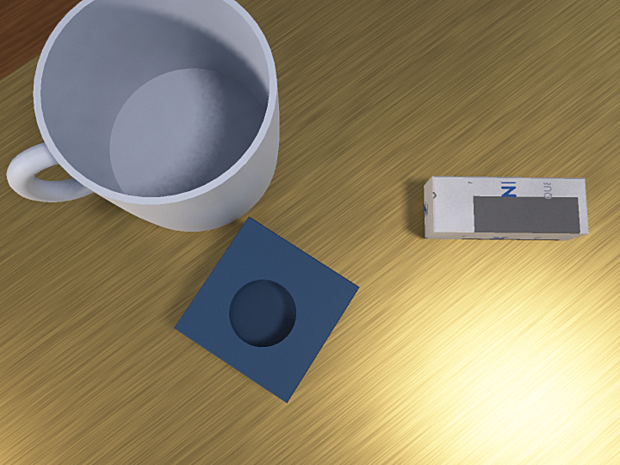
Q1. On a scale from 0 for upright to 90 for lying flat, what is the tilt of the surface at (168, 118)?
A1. 90 degrees

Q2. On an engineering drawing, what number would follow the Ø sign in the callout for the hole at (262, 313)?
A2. 31 millimeters

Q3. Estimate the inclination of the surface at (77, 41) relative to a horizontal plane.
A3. 90 degrees

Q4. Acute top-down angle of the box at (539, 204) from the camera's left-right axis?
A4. 1 degree

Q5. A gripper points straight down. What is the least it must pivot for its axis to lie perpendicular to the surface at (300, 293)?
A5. 0 degrees

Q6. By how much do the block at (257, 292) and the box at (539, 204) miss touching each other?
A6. 45 millimeters

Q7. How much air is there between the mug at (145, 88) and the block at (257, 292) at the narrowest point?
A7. 6 millimeters

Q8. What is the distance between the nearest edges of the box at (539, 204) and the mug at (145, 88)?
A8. 76 millimeters

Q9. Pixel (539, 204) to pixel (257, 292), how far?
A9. 142 millimeters

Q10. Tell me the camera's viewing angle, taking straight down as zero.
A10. 9 degrees

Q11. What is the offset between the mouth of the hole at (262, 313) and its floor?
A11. 14 millimeters

